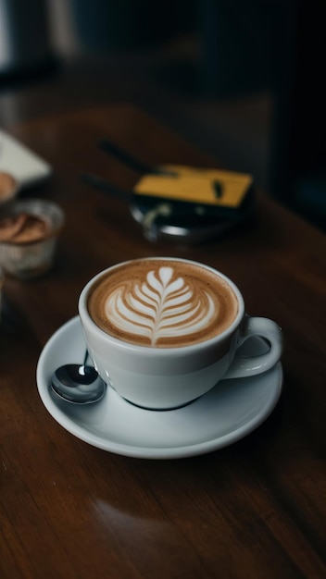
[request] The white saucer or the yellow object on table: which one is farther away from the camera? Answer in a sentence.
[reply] Comparing how far the white saucer and the yellow object on table are from the camera, the farther is the yellow object on table.
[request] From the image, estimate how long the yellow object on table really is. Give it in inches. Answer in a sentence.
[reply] The length of the yellow object on table is about 3.9 inches.
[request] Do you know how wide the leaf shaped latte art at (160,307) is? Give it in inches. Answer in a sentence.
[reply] The real-world width of the leaf shaped latte art at (160,307) is close to 2.7 inches.
